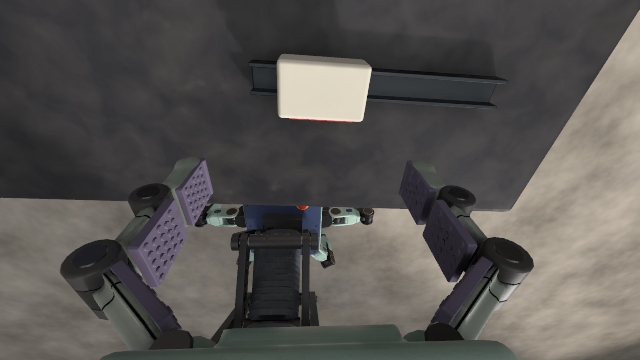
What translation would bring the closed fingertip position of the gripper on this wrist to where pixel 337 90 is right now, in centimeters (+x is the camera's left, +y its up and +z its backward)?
(-2.2, 7.5, -7.8)

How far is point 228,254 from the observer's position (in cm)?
155.7

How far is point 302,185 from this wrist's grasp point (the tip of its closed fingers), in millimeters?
201

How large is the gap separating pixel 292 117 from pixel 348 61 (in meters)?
0.069

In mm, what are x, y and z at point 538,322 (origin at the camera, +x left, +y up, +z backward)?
(-1930, -1259, -2219)

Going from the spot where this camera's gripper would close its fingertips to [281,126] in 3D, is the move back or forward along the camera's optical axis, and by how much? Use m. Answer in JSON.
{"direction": "forward", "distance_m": 0.152}

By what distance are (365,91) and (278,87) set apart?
0.076 metres

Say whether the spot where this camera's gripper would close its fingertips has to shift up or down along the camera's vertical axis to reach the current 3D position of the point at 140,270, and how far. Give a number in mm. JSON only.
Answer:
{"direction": "down", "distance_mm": 34}

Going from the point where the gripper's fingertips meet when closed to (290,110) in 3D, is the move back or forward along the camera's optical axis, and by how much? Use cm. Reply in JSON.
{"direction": "forward", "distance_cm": 8.6}

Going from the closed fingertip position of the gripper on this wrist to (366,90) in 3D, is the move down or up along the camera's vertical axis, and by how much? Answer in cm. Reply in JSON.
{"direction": "up", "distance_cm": 7.6}

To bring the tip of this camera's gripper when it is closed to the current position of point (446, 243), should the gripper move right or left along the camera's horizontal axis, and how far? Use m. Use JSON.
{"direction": "right", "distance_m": 0.057}

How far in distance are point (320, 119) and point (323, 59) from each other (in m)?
0.051

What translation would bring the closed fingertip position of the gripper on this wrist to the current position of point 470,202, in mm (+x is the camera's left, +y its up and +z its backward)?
(-70, -12, 34)

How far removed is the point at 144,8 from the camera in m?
0.225

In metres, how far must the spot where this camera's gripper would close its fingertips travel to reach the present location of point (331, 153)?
0.178

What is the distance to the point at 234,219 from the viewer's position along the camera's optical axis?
105.3 cm

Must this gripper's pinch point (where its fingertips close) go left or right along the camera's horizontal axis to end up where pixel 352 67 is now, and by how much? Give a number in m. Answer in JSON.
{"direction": "right", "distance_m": 0.034}

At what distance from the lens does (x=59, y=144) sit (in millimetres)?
293

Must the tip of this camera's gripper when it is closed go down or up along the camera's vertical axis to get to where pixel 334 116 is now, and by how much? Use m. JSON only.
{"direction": "up", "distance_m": 0.056}

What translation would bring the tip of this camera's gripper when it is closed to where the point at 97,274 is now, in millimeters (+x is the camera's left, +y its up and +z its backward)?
(58, -30, 67)
